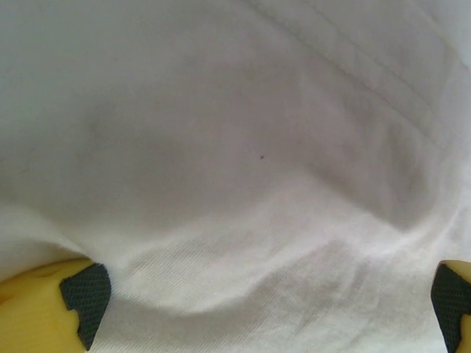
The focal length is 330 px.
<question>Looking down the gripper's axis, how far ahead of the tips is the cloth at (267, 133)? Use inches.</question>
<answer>Still 0.9 inches.</answer>
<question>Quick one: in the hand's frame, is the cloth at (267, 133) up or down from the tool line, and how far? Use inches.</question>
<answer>You'd move 1.3 inches up.</answer>
